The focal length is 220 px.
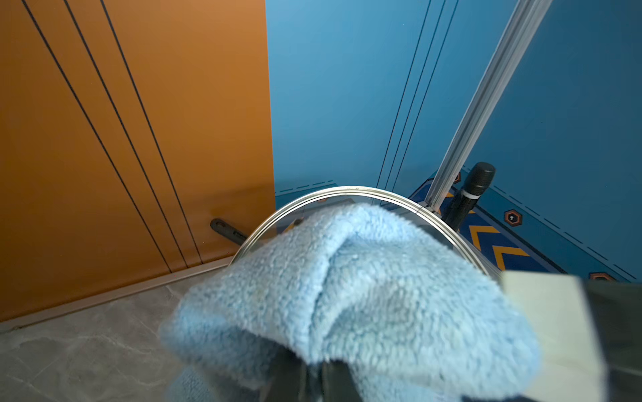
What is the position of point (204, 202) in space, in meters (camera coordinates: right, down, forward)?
(-0.240, 0.011, 0.491)

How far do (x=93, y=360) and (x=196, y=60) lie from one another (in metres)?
0.53

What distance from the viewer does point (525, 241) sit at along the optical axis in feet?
2.00

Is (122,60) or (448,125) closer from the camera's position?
(122,60)

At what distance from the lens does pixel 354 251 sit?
0.08m

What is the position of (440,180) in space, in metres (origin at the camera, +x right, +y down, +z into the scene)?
(0.442, -0.056, 0.784)

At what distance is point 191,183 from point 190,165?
3.8 centimetres

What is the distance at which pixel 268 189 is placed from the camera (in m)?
0.54

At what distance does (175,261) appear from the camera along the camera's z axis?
0.56 m

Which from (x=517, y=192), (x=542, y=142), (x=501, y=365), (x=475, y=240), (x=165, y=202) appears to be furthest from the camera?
(x=475, y=240)

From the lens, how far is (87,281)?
48.9 cm

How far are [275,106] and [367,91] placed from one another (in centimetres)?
21.1

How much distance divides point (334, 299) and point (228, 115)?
0.41 metres

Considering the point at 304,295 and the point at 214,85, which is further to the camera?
the point at 214,85

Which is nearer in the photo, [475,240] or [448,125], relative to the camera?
[448,125]

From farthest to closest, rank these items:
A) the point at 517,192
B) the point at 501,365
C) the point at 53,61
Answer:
1. the point at 517,192
2. the point at 53,61
3. the point at 501,365

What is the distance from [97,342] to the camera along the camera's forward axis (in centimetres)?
43.1

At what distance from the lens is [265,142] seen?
466 mm

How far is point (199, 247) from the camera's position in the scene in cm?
56.0

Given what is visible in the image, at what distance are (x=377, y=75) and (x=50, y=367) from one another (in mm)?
806

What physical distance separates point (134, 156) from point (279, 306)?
0.44m

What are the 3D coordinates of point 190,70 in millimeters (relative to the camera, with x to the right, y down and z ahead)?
(-191, -183, 346)

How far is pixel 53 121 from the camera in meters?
0.32
